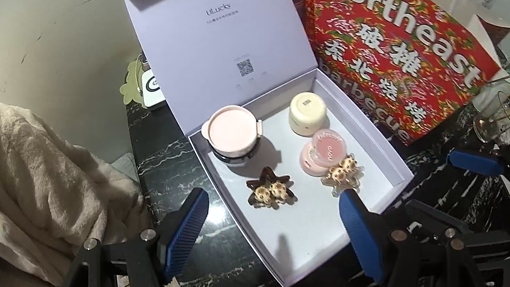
Would a 8 centimeters gap between the fingers be wide enough for the cream jar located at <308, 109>?
Answer:
Yes
In the camera's frame, what displacement brings the cream jar located at <308, 109> to where the round pale-pink compact located at <330, 146> is? Give left/right, up/down and forward/back. (Unit: centimeters) A rough figure will do. Count right and down and forward as positive.
Answer:
(3, 5, -1)
